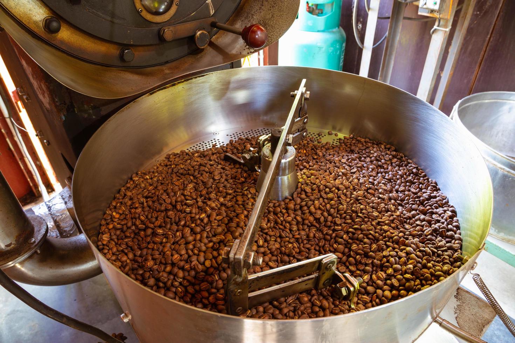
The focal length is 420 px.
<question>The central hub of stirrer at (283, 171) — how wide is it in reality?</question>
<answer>5.1 cm</answer>
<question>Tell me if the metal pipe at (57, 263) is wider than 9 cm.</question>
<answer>no</answer>
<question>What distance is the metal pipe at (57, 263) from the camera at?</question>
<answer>56.4 cm</answer>
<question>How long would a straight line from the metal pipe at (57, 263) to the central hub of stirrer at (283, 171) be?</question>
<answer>33.5 cm</answer>
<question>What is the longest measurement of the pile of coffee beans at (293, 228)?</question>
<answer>51.2 cm</answer>
